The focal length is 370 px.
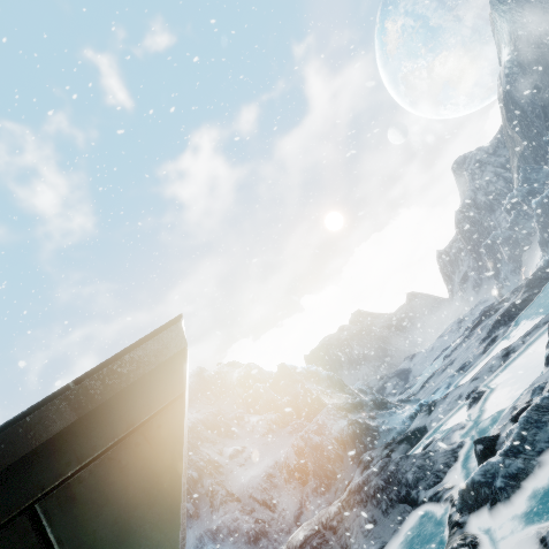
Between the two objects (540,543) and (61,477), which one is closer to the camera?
(61,477)

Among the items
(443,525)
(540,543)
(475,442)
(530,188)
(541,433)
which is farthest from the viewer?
(530,188)

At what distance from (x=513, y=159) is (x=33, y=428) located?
71521 mm

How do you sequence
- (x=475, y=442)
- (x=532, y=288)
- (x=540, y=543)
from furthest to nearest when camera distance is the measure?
(x=532, y=288) > (x=475, y=442) > (x=540, y=543)

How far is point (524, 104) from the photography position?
5441 cm

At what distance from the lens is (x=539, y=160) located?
52.2 meters

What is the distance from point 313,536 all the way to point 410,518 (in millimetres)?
4652

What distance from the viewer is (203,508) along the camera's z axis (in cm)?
3084

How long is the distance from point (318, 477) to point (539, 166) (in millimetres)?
53327

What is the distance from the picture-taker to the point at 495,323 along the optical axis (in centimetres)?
2855

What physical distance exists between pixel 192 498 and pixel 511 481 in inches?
1258

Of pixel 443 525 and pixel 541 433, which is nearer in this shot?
pixel 541 433

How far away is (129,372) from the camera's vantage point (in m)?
1.03

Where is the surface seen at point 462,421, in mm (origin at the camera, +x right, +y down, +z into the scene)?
(8050, 6343, 14636)

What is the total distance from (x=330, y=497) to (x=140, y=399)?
27.0 metres

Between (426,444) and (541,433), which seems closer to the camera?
(541,433)

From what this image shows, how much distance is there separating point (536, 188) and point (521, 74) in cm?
1863

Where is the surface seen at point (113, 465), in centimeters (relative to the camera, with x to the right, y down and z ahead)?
(-42, 50, 95)

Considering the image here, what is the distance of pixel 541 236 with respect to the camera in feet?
121

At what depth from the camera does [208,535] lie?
2304 centimetres

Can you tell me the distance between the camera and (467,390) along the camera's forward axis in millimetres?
18129

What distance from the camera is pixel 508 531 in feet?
20.1

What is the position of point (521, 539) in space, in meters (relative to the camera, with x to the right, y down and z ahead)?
(4.22, 4.52, 5.55)
